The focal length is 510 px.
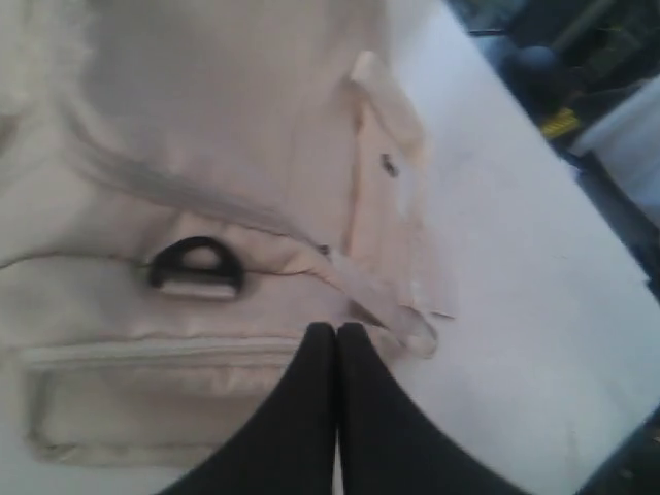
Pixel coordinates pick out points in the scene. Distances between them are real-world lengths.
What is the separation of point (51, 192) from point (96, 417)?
182 mm

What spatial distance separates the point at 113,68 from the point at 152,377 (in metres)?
0.176

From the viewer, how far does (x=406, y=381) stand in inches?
18.99

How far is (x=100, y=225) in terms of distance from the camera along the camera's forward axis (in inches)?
10.83

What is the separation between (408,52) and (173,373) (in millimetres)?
694

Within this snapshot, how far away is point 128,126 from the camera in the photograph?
0.282 meters

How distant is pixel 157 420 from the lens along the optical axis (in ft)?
1.230

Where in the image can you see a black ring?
(197, 270)

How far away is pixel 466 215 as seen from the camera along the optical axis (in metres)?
0.651

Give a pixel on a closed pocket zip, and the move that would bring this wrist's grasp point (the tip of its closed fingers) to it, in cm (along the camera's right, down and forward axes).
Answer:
(156,356), offset (-8.7, 3.3, 13.4)

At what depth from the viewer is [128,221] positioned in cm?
28.0

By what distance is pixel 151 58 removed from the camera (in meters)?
0.322

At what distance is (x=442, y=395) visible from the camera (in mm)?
488

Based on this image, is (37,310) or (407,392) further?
(407,392)

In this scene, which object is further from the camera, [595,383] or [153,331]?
[595,383]

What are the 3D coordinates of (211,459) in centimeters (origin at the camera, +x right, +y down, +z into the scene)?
(-1.5, 3.1, 6.7)

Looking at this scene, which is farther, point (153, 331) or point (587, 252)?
point (587, 252)

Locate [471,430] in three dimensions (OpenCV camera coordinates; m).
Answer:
(0.134, 0.192, 0.478)

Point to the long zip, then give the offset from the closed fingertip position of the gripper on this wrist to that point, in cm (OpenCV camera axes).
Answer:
(207,201), offset (-6.8, -4.5, 16.0)

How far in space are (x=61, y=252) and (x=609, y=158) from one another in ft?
3.992
